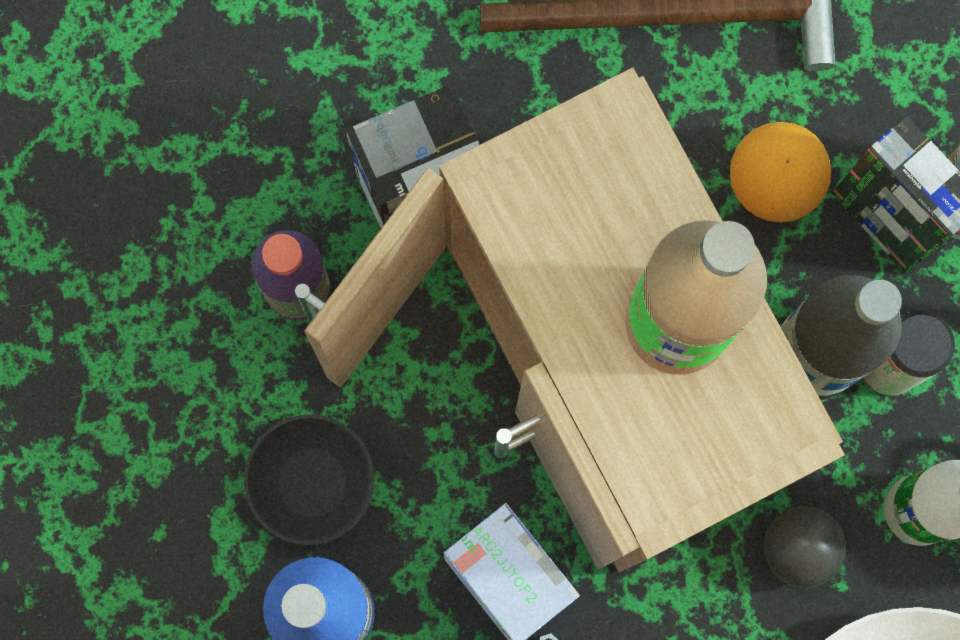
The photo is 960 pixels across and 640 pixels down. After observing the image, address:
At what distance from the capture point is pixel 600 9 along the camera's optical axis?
187.9cm

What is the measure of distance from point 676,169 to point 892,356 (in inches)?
10.39

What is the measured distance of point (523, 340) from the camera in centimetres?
184.4

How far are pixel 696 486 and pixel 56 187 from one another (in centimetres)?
64.5

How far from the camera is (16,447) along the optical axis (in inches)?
72.64

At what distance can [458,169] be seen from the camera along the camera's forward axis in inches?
62.78

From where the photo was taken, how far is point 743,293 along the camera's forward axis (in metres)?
1.361

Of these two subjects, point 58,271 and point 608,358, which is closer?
point 608,358

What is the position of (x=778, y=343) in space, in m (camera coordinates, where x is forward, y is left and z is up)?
(1.578, -0.214, -0.017)

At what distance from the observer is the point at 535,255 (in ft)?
5.204

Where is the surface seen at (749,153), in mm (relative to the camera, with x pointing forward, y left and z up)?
(1820, -222, 137)

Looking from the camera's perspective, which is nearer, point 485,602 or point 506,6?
point 485,602

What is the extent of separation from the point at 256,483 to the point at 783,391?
18.85 inches

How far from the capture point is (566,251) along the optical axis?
5.206 ft

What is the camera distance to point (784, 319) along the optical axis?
1867mm

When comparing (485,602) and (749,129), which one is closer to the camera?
(485,602)

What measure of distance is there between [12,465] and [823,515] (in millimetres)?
672
